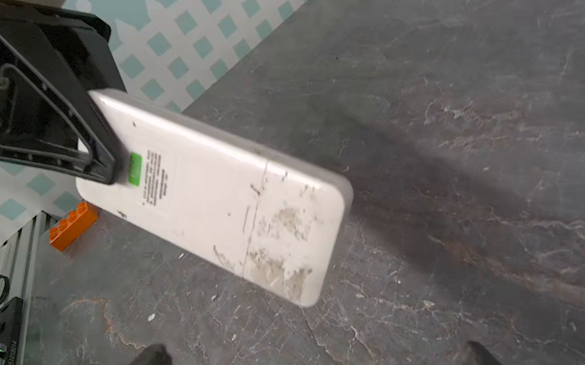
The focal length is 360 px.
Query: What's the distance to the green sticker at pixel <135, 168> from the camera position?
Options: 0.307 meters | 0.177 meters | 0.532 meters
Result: 0.177 meters
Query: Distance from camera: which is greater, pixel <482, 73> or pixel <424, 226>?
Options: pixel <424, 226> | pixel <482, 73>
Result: pixel <482, 73>
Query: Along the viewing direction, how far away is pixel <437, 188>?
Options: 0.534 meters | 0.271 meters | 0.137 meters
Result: 0.271 meters
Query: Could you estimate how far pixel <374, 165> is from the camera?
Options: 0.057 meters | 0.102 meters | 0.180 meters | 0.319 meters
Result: 0.319 meters
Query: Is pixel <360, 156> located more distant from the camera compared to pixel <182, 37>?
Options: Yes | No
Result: No
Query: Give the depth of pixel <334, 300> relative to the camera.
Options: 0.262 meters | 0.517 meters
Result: 0.262 meters
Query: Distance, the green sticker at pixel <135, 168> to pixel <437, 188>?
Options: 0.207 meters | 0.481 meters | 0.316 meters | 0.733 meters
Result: 0.207 meters
